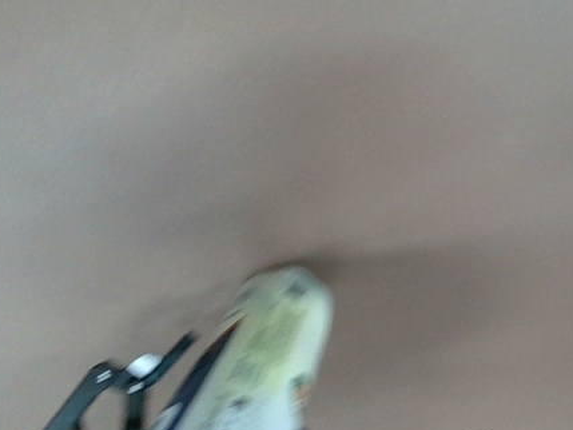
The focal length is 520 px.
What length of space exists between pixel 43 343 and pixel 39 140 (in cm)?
18.6

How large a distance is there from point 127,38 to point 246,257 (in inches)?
6.68

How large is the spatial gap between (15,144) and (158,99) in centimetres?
12.2

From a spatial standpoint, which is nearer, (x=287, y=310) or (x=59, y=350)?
(x=287, y=310)

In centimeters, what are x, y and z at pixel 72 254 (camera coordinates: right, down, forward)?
(-16.9, 3.2, 43.2)

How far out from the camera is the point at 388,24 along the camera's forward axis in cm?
32.0

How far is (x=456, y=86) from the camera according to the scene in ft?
1.055

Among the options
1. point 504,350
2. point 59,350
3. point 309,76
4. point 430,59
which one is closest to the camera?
point 430,59

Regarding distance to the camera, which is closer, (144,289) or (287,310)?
(287,310)

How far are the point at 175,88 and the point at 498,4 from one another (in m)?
0.213

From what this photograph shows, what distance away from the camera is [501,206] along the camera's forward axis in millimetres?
341

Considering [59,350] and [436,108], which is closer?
[436,108]

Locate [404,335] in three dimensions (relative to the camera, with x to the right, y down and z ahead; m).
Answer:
(0.093, 0.095, 0.395)

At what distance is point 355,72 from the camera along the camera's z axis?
335 millimetres

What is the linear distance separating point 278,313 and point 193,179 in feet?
0.392

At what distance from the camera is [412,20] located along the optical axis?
1.034 ft

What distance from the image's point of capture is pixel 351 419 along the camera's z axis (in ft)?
1.441

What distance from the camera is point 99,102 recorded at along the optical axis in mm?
383

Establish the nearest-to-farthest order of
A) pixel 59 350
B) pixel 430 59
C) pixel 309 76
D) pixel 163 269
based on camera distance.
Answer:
pixel 430 59
pixel 309 76
pixel 163 269
pixel 59 350

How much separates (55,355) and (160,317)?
0.391ft

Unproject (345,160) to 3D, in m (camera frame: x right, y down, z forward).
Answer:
(0.041, -0.037, 0.357)

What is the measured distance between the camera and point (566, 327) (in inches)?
14.16

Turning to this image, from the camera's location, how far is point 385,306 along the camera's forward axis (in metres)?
0.390
